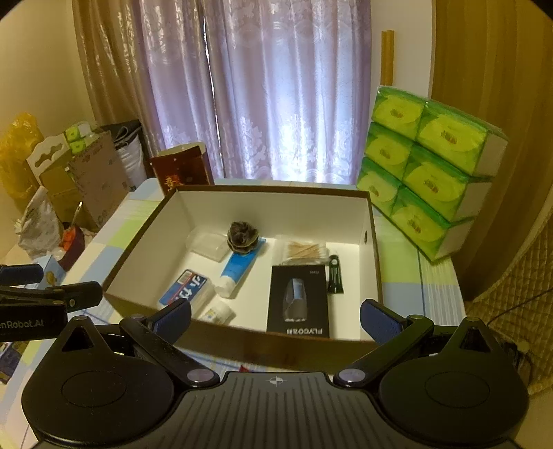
From where the picture was taken, point (356,40) is about 867 mm away.
Seen from the camera, point (349,64) lies at a depth of 968 mm.
The direct distance between point (295,235) and point (357,67) works out to 1013 mm.
In terms of distance to the camera, between point (337,65) and point (295,235) the larger belongs to point (337,65).
From the viewpoint of this photo, point (241,340) is 250 mm away.
The image puts point (357,67) at a depth of 964 mm.
Point (165,119) lies at roughly 1337 mm from the camera.
